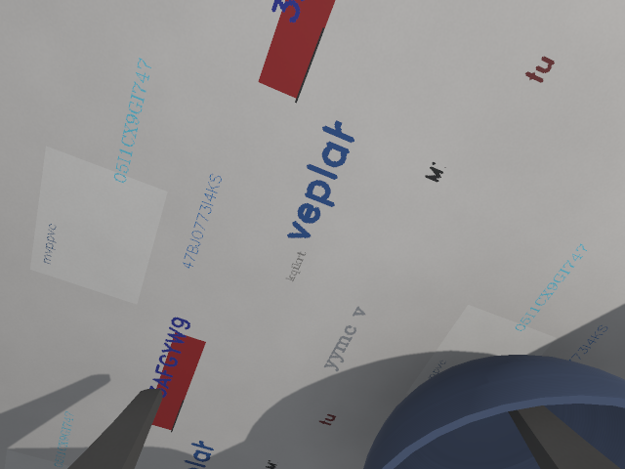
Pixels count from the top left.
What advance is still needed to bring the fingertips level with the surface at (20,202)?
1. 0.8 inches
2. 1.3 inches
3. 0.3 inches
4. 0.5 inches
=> 2
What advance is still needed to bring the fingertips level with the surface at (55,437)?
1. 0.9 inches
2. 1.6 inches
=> 2
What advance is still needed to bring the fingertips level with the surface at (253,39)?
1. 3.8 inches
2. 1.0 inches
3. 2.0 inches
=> 2
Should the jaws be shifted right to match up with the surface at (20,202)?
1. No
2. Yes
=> 1
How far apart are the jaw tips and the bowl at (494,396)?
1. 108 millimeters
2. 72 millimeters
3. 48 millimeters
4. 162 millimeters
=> 3
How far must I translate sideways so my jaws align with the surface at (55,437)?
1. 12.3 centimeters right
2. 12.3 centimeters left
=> 2
